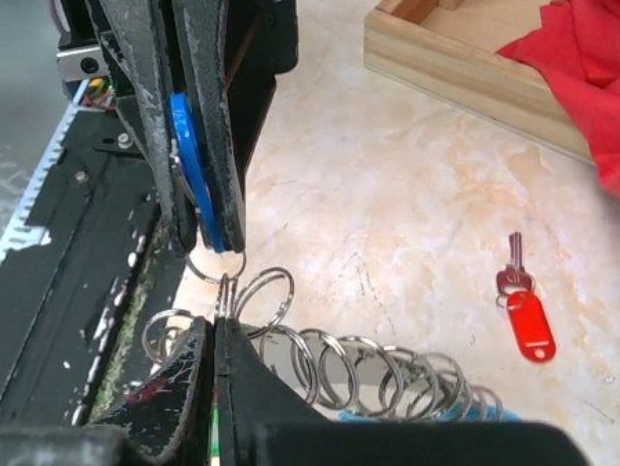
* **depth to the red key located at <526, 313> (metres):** 0.36
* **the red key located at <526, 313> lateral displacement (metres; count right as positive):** +0.20
